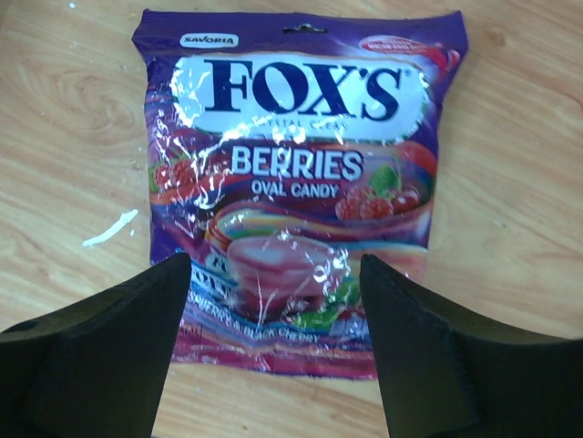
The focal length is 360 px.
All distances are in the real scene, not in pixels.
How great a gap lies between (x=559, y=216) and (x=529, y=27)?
8.9 centimetres

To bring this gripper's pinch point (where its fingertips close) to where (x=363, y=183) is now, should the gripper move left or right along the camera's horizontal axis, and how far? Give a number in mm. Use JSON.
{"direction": "right", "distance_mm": 37}

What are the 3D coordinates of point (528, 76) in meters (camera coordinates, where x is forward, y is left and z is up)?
(0.159, -0.109, 0.064)

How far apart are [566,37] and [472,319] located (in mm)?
151

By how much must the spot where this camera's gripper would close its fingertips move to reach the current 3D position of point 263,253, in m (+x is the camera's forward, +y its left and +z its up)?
(0.005, 0.004, 0.004)

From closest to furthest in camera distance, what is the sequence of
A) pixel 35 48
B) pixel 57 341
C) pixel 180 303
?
1. pixel 57 341
2. pixel 180 303
3. pixel 35 48

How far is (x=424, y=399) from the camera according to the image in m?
0.081

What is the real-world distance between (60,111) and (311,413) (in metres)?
0.204

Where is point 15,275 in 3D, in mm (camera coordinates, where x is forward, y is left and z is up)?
(183, 143, -31)

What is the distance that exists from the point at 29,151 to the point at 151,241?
7.5cm

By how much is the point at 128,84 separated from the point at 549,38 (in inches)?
7.51

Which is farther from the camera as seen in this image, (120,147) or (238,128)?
(120,147)

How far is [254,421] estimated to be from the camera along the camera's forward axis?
0.200 meters

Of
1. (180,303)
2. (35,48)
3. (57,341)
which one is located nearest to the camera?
(57,341)

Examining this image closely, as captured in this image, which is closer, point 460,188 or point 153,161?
point 153,161

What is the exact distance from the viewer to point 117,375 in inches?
3.42

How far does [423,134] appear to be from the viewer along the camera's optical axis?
0.141 m

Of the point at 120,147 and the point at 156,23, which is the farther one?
the point at 120,147

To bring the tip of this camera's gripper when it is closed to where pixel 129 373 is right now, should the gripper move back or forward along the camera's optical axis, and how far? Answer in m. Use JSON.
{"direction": "back", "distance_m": 0.056}

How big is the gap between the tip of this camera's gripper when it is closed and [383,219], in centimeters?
5.0

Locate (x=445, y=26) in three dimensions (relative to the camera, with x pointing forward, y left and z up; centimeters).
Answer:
(14.8, -6.6, 8.0)

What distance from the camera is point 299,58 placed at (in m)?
0.135

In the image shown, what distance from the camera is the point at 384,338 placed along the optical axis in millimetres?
114

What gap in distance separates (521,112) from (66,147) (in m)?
0.216

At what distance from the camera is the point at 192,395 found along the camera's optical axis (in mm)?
197

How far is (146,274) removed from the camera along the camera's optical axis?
0.382 feet

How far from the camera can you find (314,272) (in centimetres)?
15.8
